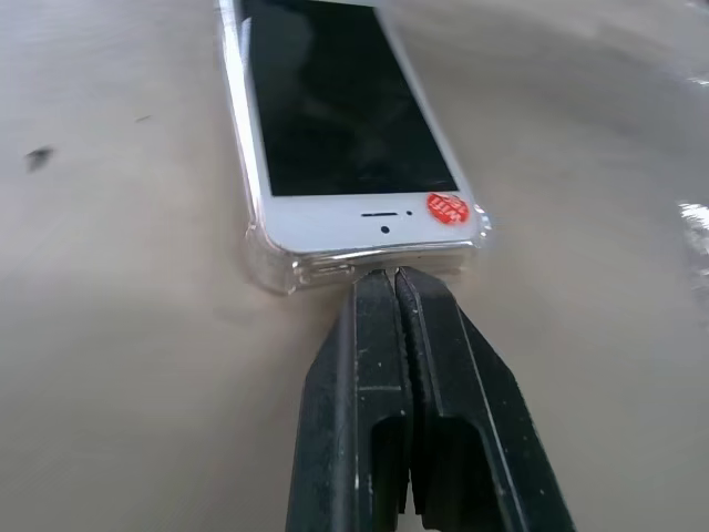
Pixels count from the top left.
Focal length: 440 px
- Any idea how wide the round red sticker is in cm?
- About 1.1 centimeters
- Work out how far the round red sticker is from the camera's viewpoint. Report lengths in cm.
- About 11.4 centimeters
